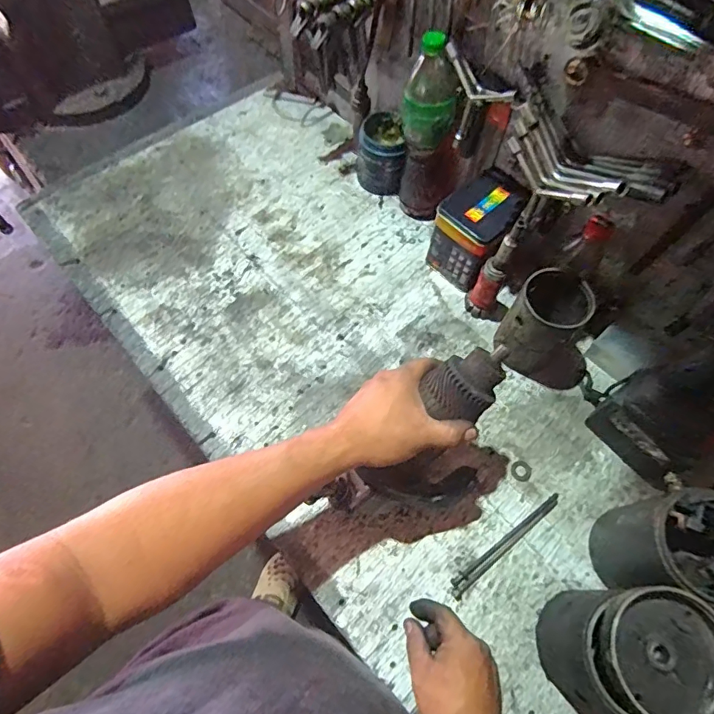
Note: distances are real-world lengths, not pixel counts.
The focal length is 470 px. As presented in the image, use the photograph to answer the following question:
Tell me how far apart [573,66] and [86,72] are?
0.924m

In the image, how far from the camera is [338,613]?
55.4 cm

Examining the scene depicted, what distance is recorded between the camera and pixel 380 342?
71.5cm

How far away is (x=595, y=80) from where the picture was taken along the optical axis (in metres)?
0.530

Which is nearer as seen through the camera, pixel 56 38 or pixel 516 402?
pixel 516 402

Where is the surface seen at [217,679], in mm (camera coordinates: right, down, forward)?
(-89, 206, 303)

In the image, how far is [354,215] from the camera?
83.1cm

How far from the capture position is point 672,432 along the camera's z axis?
0.568m

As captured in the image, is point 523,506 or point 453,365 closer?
point 453,365

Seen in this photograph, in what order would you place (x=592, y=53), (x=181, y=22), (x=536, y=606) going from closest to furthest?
(x=592, y=53) → (x=536, y=606) → (x=181, y=22)

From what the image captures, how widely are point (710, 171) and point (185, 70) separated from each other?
1.027m

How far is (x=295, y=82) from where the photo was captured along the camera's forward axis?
3.247 feet

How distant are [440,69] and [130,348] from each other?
1.927 ft

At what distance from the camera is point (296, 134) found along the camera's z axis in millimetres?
926

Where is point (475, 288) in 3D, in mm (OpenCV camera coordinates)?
(178, -103, 711)

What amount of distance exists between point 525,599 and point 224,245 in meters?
0.678

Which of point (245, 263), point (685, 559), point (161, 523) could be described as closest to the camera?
point (161, 523)

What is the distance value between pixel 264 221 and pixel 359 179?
19.5cm

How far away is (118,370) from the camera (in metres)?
1.596

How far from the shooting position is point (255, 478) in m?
0.412

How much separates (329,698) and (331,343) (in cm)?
46.7

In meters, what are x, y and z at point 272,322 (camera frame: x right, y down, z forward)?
(-0.130, -0.053, 0.725)

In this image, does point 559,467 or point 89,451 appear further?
point 89,451
